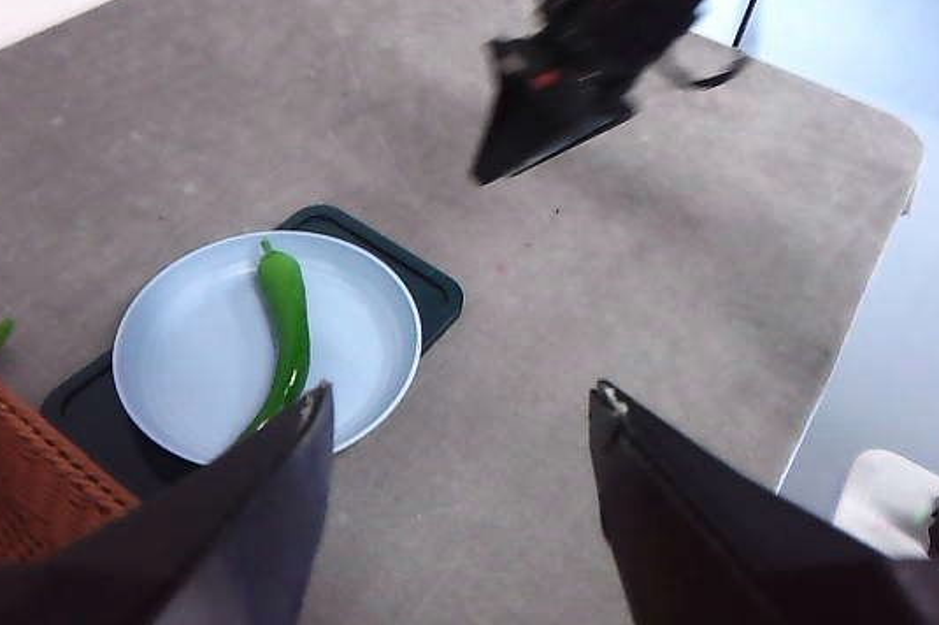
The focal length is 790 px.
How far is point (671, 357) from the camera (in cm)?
60.2
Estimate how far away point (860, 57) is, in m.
2.505
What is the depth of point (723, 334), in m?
0.625
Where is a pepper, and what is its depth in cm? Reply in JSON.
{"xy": [278, 272], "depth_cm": 58.8}
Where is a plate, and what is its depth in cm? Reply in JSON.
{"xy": [195, 348], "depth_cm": 55.9}
